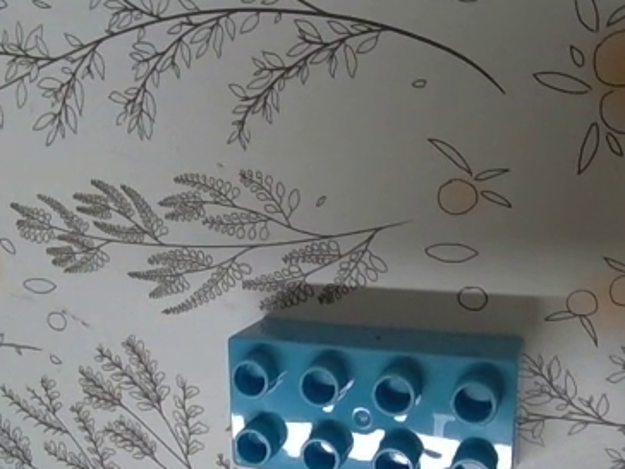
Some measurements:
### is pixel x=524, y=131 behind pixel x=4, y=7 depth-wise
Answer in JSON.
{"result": false}

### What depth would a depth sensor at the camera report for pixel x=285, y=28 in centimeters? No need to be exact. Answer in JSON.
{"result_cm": 16}

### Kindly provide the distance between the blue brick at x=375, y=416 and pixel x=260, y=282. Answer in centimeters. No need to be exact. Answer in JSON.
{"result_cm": 5}

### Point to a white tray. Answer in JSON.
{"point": null}

